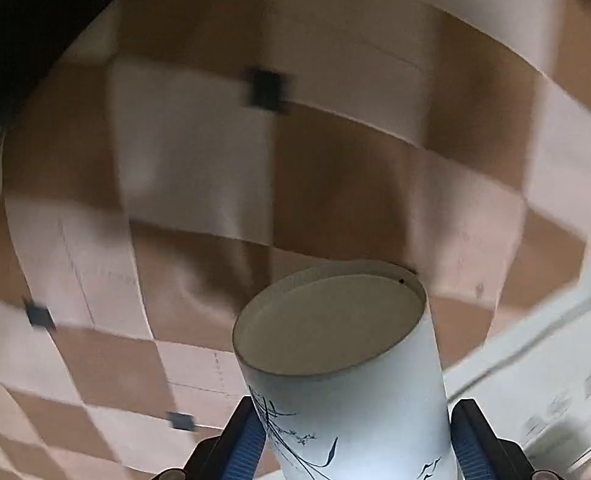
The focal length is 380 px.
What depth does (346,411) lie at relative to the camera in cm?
7.4

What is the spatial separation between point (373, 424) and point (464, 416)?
34mm

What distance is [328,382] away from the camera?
0.240 feet

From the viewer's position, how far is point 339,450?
0.250 feet

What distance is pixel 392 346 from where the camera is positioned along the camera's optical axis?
2.93 inches

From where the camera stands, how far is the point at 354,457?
2.99 inches

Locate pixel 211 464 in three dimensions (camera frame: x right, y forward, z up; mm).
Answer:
(-22, 74, -51)

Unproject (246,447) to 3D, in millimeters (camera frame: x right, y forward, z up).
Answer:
(-15, 88, -54)

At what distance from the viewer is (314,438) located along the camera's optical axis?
7.7 centimetres

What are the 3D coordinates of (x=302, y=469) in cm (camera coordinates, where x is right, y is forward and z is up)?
(0.0, 8.3, -5.9)

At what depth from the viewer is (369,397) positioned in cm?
7.4

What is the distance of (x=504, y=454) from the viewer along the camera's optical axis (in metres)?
0.067

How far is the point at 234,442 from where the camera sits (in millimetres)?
83
